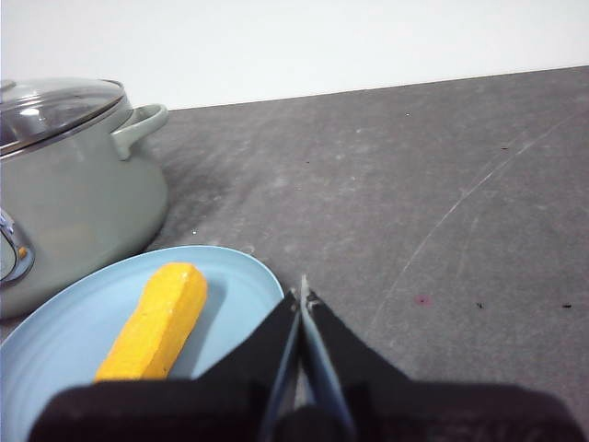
Taking 160 cm as the threshold, is pixel x=314, y=18 beyond it from the camera?
A: No B: Yes
A
What's the depth to pixel x=258, y=213?
A: 117.1 cm B: 43.6 cm C: 71.5 cm
B
Say the depth of pixel x=428, y=286.
A: 47.3 cm B: 115.6 cm C: 30.3 cm D: 74.0 cm
C
Is it pixel x=46, y=150 or pixel x=241, y=377 that's farther from the camera?
A: pixel x=241, y=377 B: pixel x=46, y=150
B
So how far away from us is pixel x=436, y=354 in this picture?
A: 43.1 cm B: 25.3 cm
B
Give me the direct distance from pixel x=108, y=176 to pixel x=241, y=377.
A: 30.6 cm B: 62.1 cm
A
